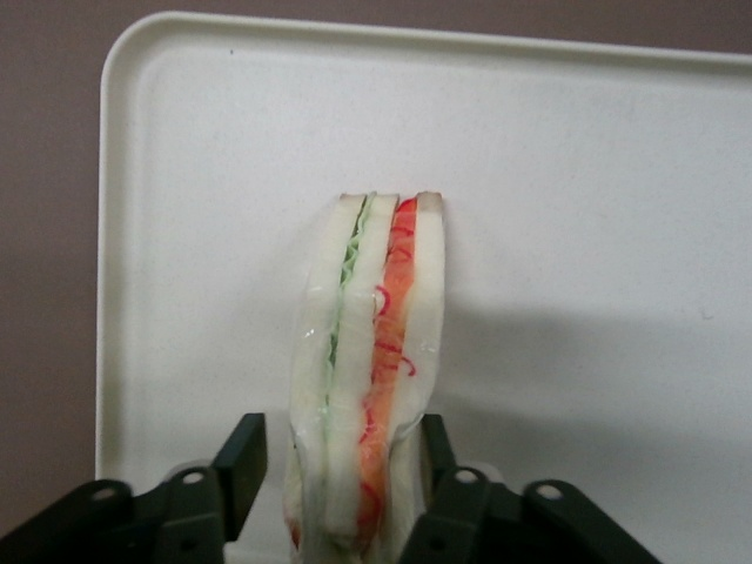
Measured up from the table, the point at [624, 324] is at 0.0 inches.
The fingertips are 2.3 inches off the table.
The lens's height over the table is 8.3 inches.
